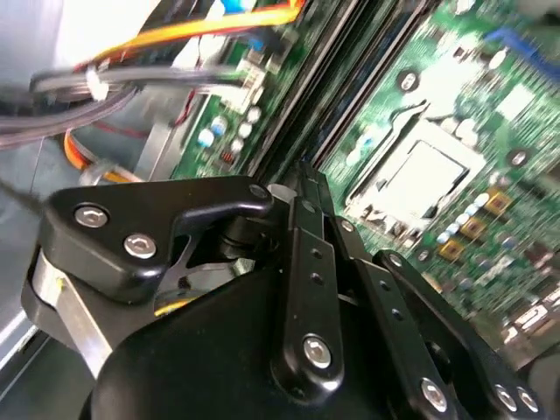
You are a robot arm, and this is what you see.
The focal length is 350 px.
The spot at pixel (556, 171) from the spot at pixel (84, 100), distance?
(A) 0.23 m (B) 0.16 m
A
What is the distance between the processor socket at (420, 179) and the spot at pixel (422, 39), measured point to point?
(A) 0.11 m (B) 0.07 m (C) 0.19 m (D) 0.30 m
B
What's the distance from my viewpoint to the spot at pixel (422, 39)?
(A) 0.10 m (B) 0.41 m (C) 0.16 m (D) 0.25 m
C
